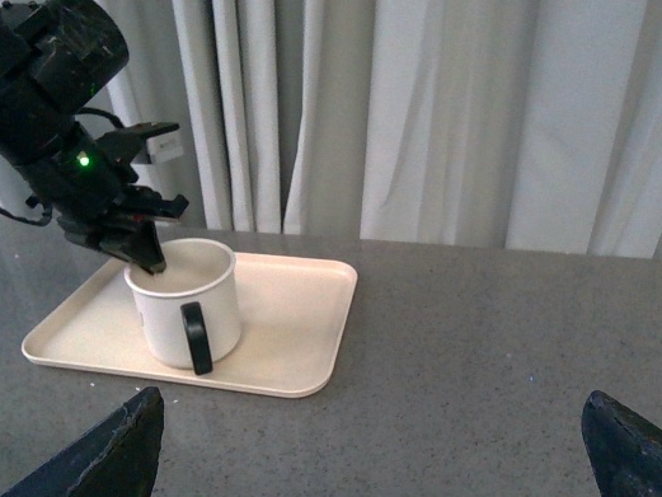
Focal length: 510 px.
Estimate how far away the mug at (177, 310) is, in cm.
43.6
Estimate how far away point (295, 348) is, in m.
0.489
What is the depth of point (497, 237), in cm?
66.8
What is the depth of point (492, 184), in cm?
63.0
